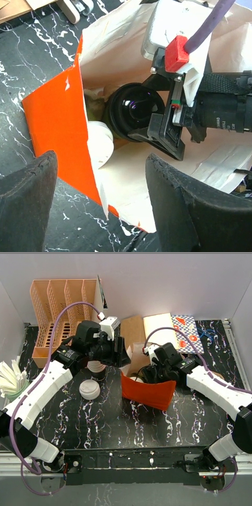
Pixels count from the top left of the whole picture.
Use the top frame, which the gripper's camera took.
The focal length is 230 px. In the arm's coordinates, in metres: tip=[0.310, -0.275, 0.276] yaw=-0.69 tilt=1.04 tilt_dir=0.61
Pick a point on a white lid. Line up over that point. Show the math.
White lid: pixel (100, 144)
Spot straight below the gripper: (36, 153)
Error right in the picture ≈ 0.066 m
Error up in the picture ≈ 0.013 m
Picture right, in the arm's axes = (cos(yaw), sin(yaw)) = (cos(-0.69), sin(-0.69)) = (0.771, -0.637)
Picture up, in the arm's axes = (-sin(yaw), cos(yaw)) = (0.637, 0.771)
Move = error right · picture right + error up · picture up = 0.066 · (0.771, -0.637) + 0.013 · (0.637, 0.771) = (0.059, -0.032) m
Target = tip + move = (0.310, -0.275) + (0.059, -0.032) = (0.369, -0.307) m
Length of the move = √(0.059² + (-0.032)²) = 0.067 m
Lined up to begin with (within 0.02 m)? 0.067 ≥ 0.02, so no
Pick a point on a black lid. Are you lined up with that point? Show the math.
Black lid: pixel (135, 107)
Spot straight below the gripper: (36, 153)
Error right in the picture ≈ 0.112 m
Error up in the picture ≈ 0.065 m
Picture right, in the arm's axes = (cos(yaw), sin(yaw)) = (cos(-0.69), sin(-0.69)) = (0.771, -0.637)
Picture up, in the arm's axes = (-sin(yaw), cos(yaw)) = (0.637, 0.771)
Move = error right · picture right + error up · picture up = 0.112 · (0.771, -0.637) + 0.065 · (0.637, 0.771) = (0.128, -0.021) m
Target = tip + move = (0.310, -0.275) + (0.128, -0.021) = (0.438, -0.296) m
Length of the move = √(0.128² + (-0.021)²) = 0.130 m
Lined up (within 0.02 m)? 0.130 ≥ 0.02, so no
